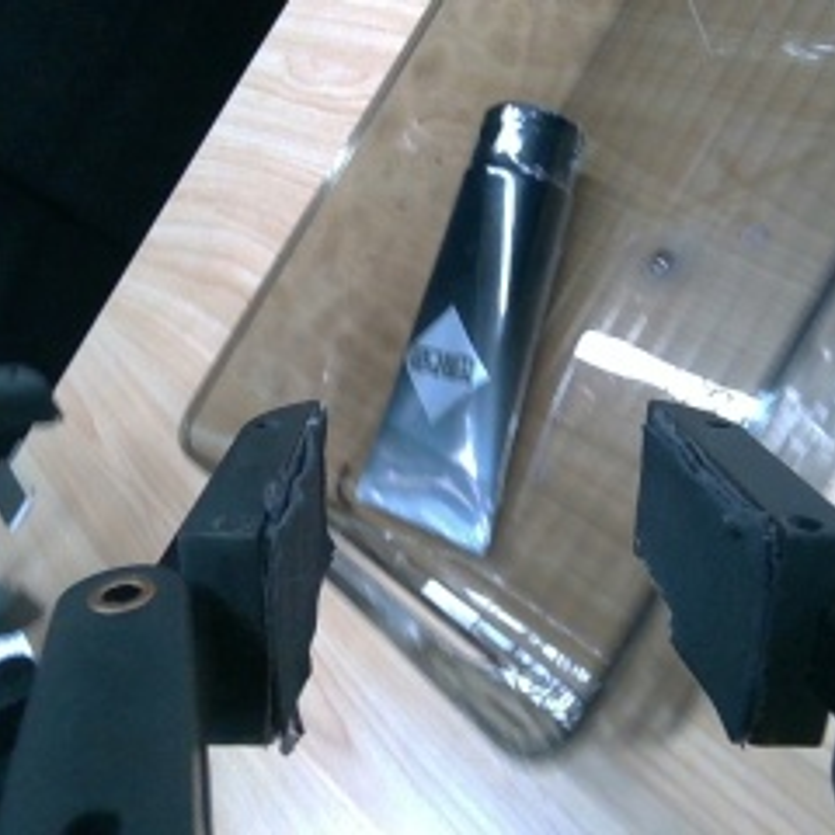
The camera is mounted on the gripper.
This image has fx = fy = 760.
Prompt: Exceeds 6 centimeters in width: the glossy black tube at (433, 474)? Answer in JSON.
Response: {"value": false}

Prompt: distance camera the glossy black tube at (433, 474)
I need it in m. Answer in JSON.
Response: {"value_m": 0.25}

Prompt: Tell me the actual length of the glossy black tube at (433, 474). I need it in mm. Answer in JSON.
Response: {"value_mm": 142}

